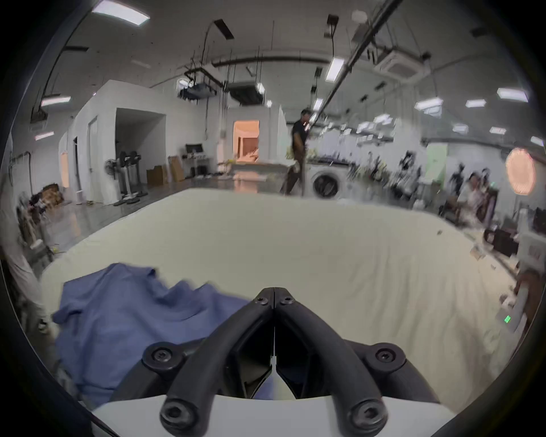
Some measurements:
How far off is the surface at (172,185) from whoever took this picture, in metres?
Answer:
4.218
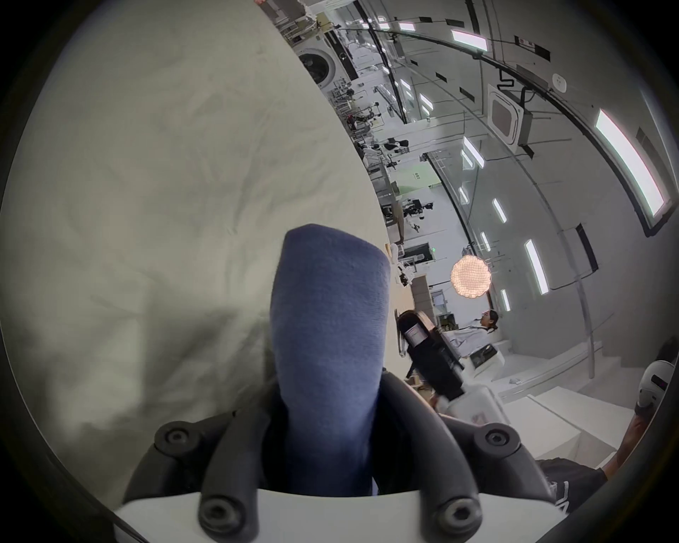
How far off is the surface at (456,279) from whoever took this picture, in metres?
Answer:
3.634
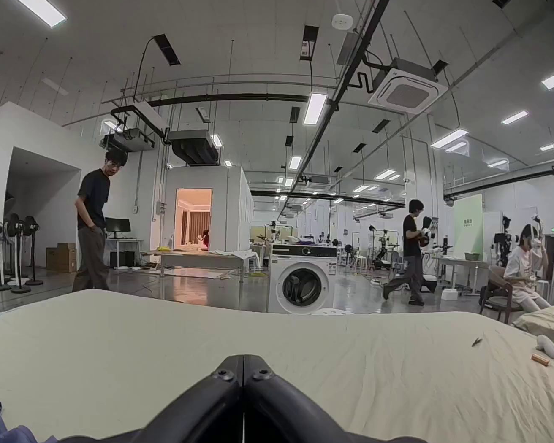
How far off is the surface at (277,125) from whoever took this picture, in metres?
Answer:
8.404
